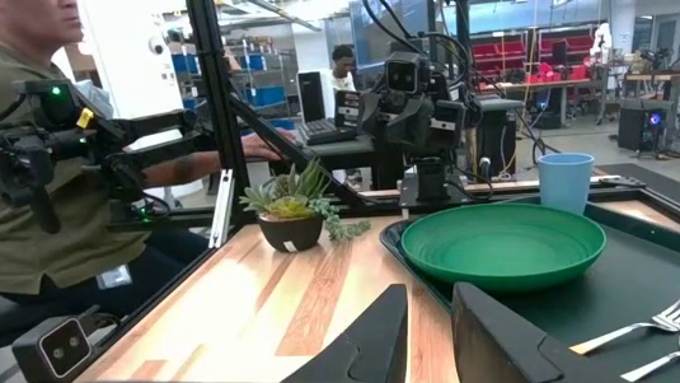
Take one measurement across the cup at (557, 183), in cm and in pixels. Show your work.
Real span ≈ 7.1 cm
Opposite edges: (539, 183), (590, 183)
Span in pixels = 590 - 539 = 51 px
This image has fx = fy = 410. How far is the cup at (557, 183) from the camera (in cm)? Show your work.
Distance = focal length × real span / span in pixels = 410 × 7.1 / 51 = 57.1 cm
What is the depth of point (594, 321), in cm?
41.7
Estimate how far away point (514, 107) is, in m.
1.08
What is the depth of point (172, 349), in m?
0.42
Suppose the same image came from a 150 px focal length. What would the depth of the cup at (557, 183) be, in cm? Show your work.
Distance = focal length × real span / span in pixels = 150 × 7.1 / 51 = 20.9 cm
